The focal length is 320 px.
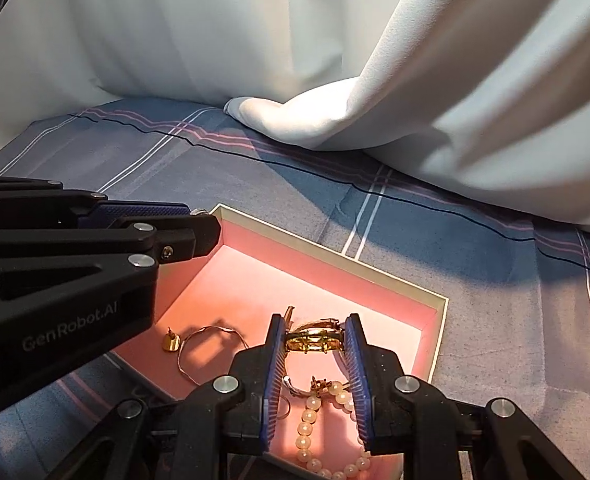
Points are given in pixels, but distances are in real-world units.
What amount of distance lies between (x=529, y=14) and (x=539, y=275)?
0.837 ft

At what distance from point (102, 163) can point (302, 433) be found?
1.403ft

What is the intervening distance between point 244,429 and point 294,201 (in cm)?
29.3

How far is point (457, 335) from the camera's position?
23.9cm

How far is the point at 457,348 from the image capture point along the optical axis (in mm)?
230

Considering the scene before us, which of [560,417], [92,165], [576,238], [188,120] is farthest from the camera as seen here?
[188,120]

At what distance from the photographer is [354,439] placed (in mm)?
185

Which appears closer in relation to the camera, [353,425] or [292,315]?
[353,425]

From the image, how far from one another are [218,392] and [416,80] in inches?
9.24

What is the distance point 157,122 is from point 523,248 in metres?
0.560

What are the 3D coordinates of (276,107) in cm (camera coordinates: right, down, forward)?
(-2.3, -15.5, 35.4)

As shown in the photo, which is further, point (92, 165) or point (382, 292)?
point (92, 165)

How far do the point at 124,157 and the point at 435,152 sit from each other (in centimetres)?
40.5

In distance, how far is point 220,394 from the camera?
7.4 centimetres

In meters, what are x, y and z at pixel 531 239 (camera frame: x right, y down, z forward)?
(0.277, -0.001, 0.302)

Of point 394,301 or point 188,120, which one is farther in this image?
point 188,120

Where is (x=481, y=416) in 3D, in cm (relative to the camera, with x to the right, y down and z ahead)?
(4.7, 4.5, 6.3)

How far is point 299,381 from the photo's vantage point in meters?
0.215

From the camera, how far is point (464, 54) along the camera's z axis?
179mm

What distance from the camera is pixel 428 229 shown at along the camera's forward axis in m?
0.321

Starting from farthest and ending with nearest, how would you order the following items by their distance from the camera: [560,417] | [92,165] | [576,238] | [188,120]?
1. [188,120]
2. [92,165]
3. [576,238]
4. [560,417]

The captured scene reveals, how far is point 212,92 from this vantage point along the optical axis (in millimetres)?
472

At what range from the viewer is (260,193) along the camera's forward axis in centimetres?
35.1
